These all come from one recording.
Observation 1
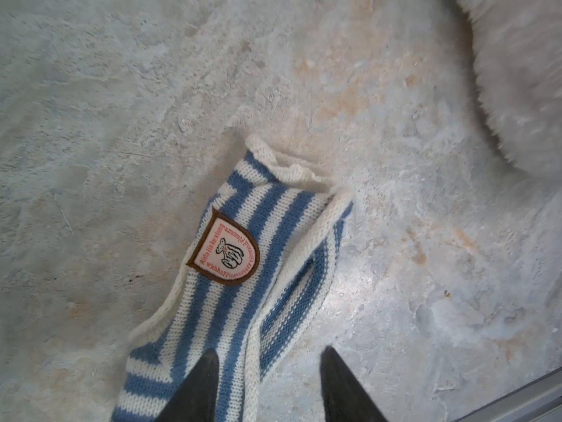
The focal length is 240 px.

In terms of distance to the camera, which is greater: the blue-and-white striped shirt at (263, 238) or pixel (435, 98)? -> Pixel (435, 98).
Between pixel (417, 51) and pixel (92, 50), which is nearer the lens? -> Pixel (92, 50).
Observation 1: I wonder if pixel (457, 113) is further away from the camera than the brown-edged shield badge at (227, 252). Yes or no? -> Yes.
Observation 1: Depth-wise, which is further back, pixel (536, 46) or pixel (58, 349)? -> Pixel (536, 46).
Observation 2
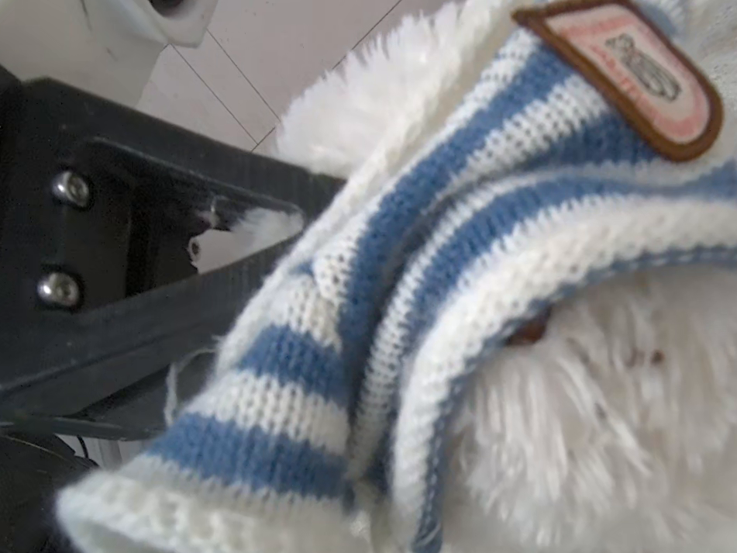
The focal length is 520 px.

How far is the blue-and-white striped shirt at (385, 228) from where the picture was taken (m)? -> 0.076 meters.
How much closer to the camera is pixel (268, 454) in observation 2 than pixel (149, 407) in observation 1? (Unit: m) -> 0.047 meters.
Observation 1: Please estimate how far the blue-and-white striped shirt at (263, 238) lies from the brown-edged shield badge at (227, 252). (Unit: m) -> 0.022 meters.
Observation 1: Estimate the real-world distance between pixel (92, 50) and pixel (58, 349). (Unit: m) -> 0.170 meters.
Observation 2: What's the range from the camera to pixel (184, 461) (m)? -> 0.070 meters.
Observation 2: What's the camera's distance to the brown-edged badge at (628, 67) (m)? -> 0.074 meters.
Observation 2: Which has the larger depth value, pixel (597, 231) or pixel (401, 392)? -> Pixel (401, 392).
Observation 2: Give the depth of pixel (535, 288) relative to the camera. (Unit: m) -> 0.059 meters.
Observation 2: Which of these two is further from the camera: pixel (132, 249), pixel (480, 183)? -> Pixel (132, 249).
